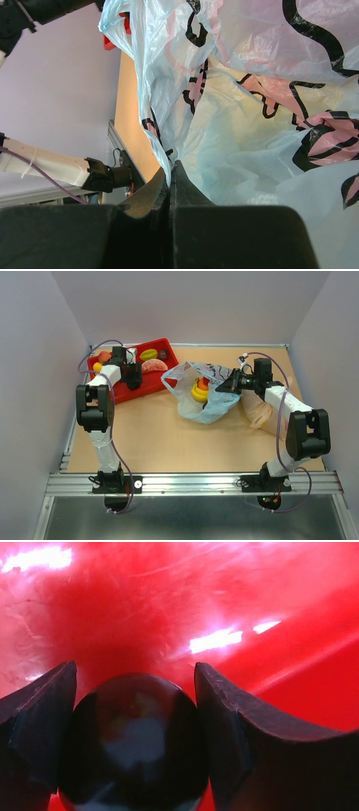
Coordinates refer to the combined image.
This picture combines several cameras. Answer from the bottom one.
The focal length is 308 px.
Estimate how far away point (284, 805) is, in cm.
6.1
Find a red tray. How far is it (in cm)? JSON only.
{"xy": [130, 583], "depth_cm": 16.5}
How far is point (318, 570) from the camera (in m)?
0.18
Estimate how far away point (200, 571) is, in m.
0.17
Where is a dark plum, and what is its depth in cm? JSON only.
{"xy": [130, 748], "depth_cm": 10.6}
